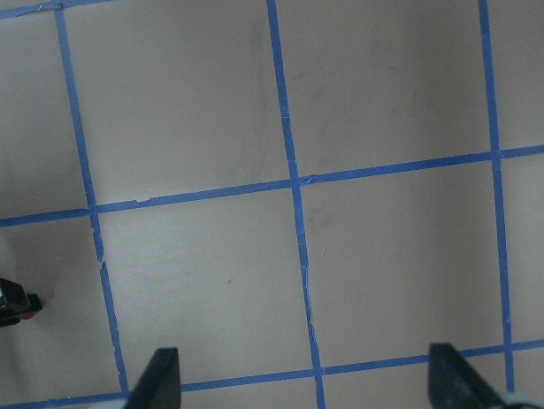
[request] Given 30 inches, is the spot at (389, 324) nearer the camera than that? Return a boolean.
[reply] True
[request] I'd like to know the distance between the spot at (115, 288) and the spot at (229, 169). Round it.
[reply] About 8 inches
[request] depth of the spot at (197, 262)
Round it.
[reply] About 20 inches
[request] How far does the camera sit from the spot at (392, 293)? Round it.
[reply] About 20 inches
